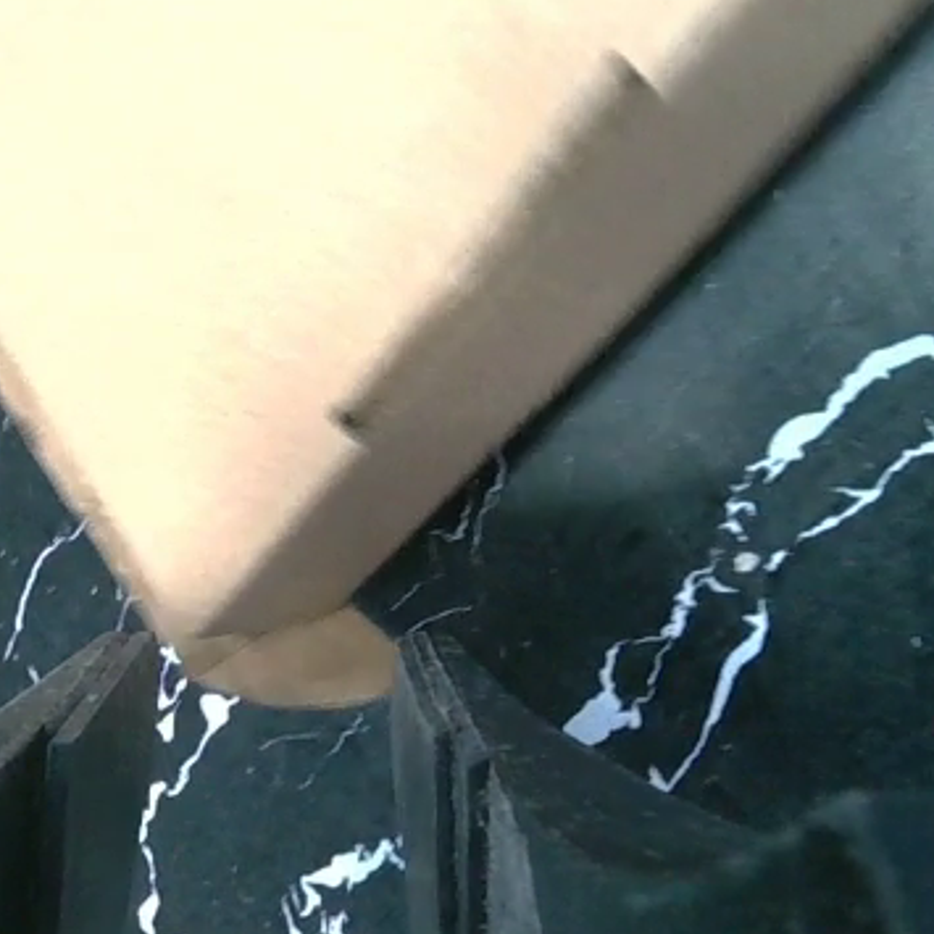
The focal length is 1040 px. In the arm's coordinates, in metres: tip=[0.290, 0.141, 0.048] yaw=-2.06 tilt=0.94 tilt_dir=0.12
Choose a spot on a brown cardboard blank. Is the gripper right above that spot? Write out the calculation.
Brown cardboard blank: at (282, 190)
Going straight down, the gripper lands at: (396, 610)
Gap right in the image ≈ 0.010 m, after correcting for the viewing angle (in raw pixels, the point is left of the landing spot)
Gap up in the image ≈ 0.062 m
Image right, in the arm's axes = (cos(yaw), sin(yaw)) = (cos(-2.06), sin(-2.06)) = (-0.470, -0.883)
Image up, in the arm's axes = (-sin(yaw), cos(yaw)) = (0.883, -0.470)
Move = gap right × image right + gap up × image up = 0.010 × (-0.470, -0.883) + 0.062 × (0.883, -0.470) = (0.050, -0.038) m
Goal = tip + move = (0.290, 0.141) + (0.050, -0.038) = (0.340, 0.103) m
Distance to move = √(0.050² + (-0.038)²) = 0.063 m
Lined up (within 0.02 m)? 0.063 ≥ 0.02, so no
